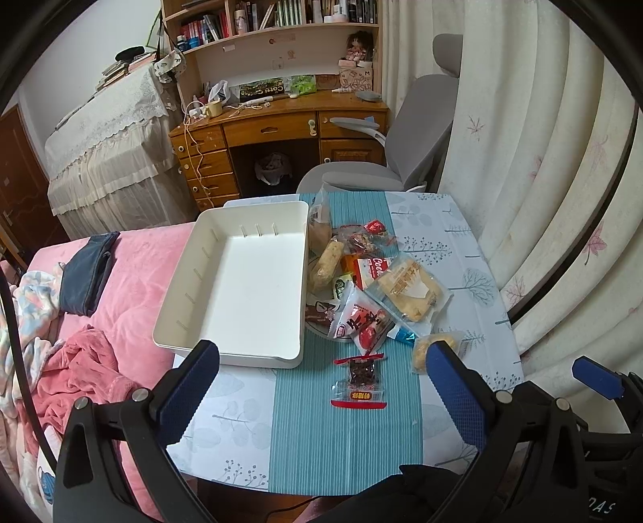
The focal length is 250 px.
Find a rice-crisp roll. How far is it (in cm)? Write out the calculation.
Location: (326, 265)
Edges: (313, 291), (337, 240)
Size in pixels = √((337 - 313)² + (291 - 240)²) = 56 px
Real size ≈ 10.5 cm
Depth = focal length × real size / size in pixels = 250 × 10.5 / 56 = 46.9 cm
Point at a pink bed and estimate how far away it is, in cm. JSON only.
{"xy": [132, 282], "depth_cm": 68.3}
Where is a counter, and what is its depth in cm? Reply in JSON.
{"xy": [248, 434], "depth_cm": 32.1}
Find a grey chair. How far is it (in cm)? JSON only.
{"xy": [406, 132], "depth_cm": 78.5}
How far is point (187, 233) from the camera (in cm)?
79.3
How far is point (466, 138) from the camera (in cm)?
47.8
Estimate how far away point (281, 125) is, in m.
1.080
